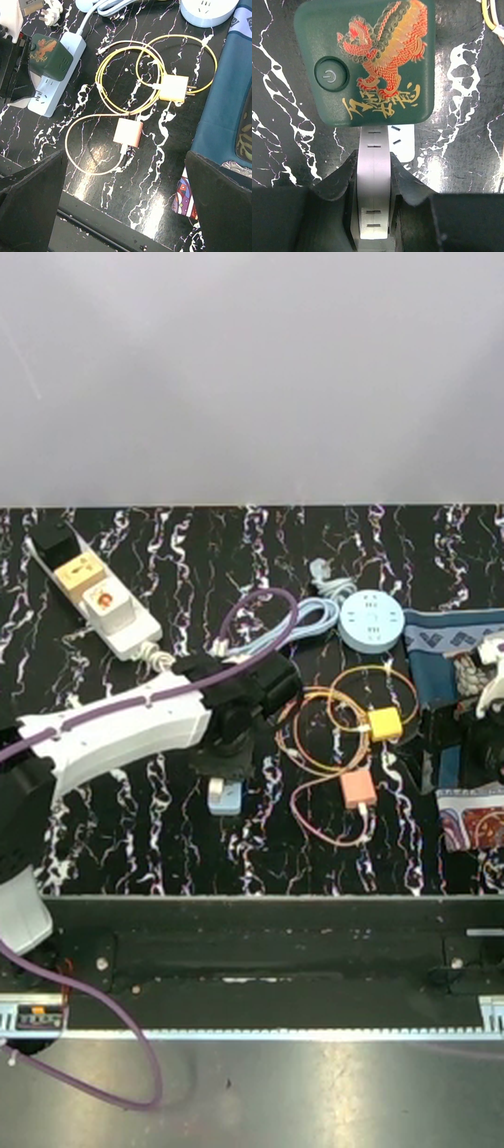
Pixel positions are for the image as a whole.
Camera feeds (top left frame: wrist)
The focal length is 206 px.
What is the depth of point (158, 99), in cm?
37.2
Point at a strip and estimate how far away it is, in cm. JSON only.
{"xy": [55, 86], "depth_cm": 39.1}
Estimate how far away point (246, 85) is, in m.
0.339
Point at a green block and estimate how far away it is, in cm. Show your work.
Location: (48, 52)
Edge pixels: (43, 75), (55, 39)
Span in pixels = sqrt((55 - 43)**2 + (75 - 39)**2) = 38 px
Actual span ~ 6.4 cm
Distance from the camera = focal length * actual span / span in pixels = 206 * 6.4 / 38 = 34.7 cm
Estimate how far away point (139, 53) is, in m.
0.396
